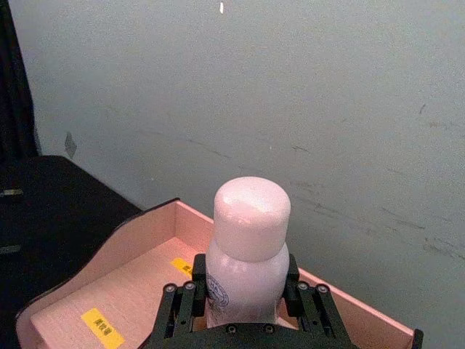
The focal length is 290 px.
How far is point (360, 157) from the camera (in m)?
0.288
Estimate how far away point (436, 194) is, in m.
0.255
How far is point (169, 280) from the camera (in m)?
0.311
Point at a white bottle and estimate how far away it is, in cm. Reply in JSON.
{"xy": [248, 254], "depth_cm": 12.2}
